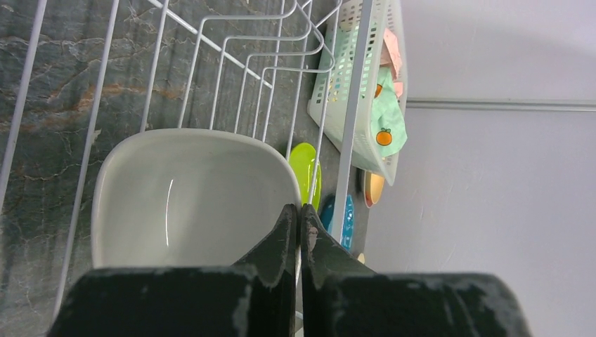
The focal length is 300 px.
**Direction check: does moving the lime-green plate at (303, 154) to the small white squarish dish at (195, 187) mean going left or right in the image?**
left

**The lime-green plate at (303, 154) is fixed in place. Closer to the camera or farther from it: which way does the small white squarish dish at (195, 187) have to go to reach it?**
farther

